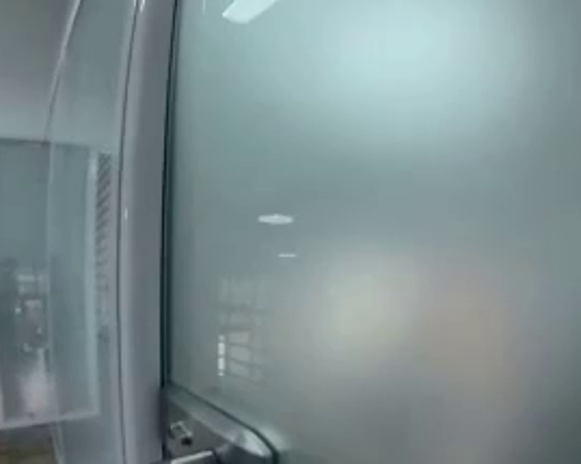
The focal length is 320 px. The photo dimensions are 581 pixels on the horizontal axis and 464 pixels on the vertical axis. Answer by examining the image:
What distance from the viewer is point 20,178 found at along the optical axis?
1.871 meters

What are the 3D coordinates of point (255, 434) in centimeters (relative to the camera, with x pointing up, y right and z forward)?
(-13.6, -1.9, 19.1)

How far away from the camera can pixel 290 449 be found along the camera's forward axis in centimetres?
16.9

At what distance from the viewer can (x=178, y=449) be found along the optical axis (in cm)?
23.3

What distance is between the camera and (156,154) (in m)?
0.316

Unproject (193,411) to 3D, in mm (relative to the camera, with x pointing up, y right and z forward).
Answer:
(-144, -76, 228)

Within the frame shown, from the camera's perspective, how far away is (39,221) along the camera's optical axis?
6.248 feet

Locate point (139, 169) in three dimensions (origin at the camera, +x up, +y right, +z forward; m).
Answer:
(0.067, -0.142, 0.303)

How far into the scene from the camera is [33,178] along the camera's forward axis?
192.8 cm

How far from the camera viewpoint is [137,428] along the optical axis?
10.03 inches

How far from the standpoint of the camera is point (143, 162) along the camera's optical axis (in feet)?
1.006

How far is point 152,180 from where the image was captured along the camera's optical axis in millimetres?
309
